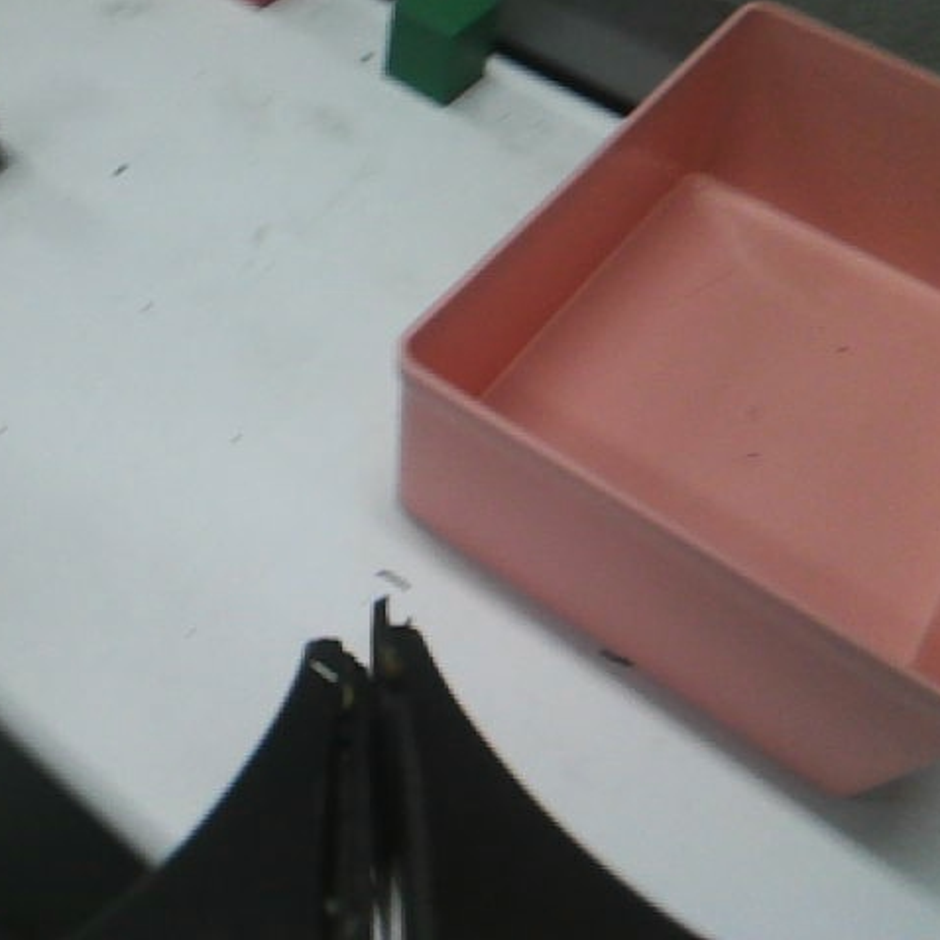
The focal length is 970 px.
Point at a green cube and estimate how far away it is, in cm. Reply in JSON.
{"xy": [439, 34], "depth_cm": 56.9}
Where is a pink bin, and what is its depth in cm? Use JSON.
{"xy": [693, 410], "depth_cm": 47.3}
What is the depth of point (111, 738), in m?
0.367
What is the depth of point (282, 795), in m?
0.079
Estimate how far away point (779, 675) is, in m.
0.336
